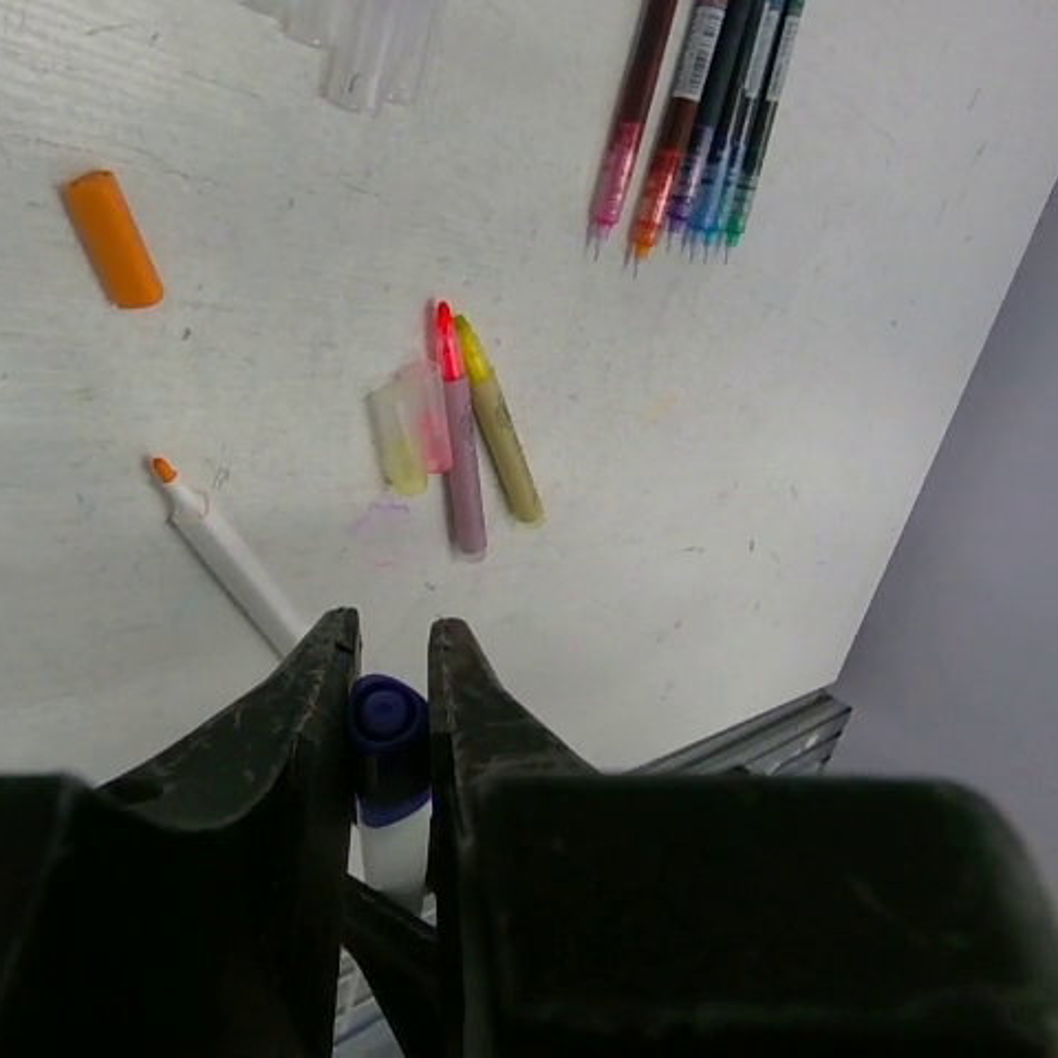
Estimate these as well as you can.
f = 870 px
Would you mind estimating how wide the orange cap at (95, 203) is (centimeters)? Answer: Roughly 1.3 centimeters
Quick check: how far is the slim yellow plastic pen at (497, 424) from the dark blue pen cap at (389, 717) (centimeters)? Answer: Roughly 20.7 centimeters
In this image, which is closer: the slim yellow plastic pen at (497, 424) or the dark blue pen cap at (389, 717)? Answer: The dark blue pen cap
Figure out whether the pink pen at (461, 479) or the orange cap at (95, 203) is nearer the camera. Answer: The orange cap
